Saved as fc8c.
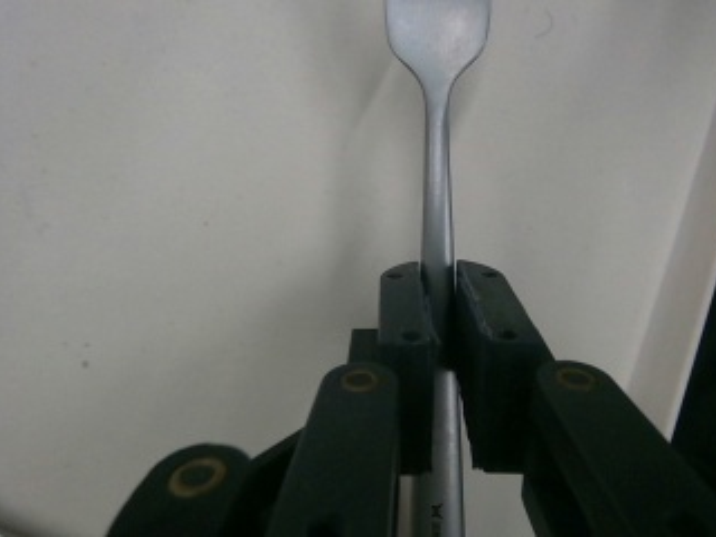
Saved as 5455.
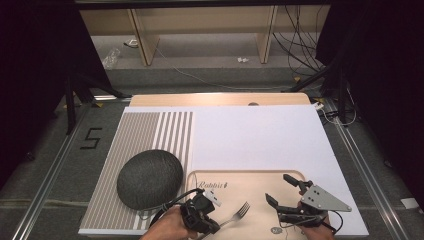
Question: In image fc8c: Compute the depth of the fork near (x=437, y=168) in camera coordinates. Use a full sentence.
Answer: The fork near (x=437, y=168) sits 9.4 cm from the camera.

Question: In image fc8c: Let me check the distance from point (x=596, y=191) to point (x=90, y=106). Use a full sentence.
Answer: The Euclidean distance from point (x=596, y=191) to point (x=90, y=106) measures 14.0 cm.

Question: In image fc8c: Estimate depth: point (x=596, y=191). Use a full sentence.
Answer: From where the picture was taken, point (x=596, y=191) is about 14.8 cm away.

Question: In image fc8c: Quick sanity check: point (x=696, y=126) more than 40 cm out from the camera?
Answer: no

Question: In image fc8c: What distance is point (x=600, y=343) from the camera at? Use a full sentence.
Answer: The camera is separated from point (x=600, y=343) by 14.2 cm.

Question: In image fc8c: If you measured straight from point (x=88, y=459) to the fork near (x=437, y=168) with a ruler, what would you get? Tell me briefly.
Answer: Straight-line distance, point (x=88, y=459) to the fork near (x=437, y=168): 9.5 cm.

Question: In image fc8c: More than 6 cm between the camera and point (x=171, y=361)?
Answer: yes

